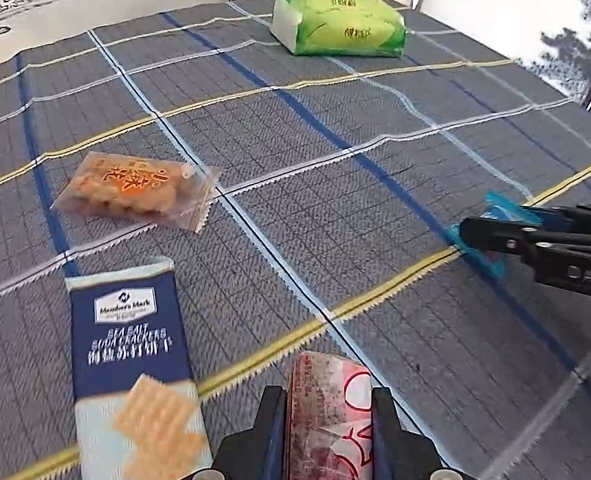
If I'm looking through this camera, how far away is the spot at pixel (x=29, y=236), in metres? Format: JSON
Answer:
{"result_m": 0.228}
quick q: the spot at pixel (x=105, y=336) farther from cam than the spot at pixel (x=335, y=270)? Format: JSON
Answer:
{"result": false}
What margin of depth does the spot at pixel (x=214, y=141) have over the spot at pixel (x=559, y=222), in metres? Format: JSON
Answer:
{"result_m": 0.070}
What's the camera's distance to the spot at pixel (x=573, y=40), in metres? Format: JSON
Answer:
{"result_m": 0.750}
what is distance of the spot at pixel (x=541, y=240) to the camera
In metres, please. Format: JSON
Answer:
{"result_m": 0.191}
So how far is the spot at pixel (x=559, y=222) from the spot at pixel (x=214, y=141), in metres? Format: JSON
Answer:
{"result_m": 0.244}
